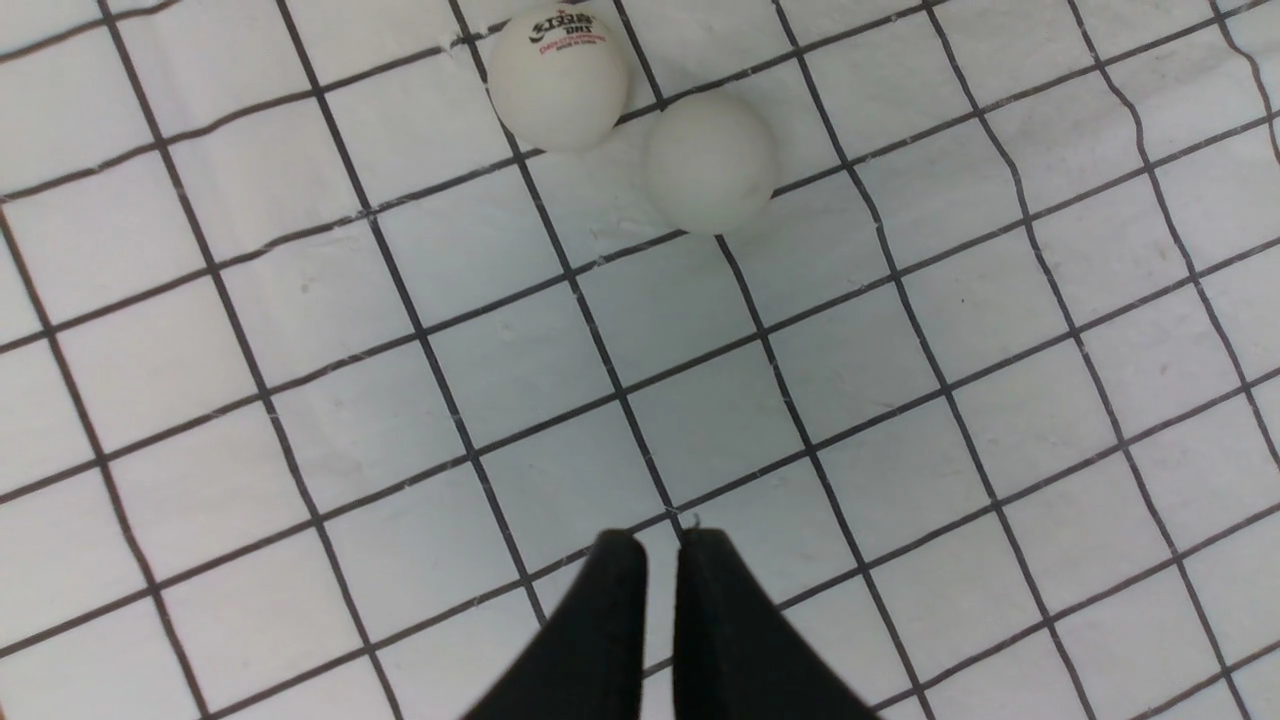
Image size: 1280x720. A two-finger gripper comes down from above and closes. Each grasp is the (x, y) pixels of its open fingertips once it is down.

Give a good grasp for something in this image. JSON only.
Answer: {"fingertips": [[613, 122], [787, 230]]}

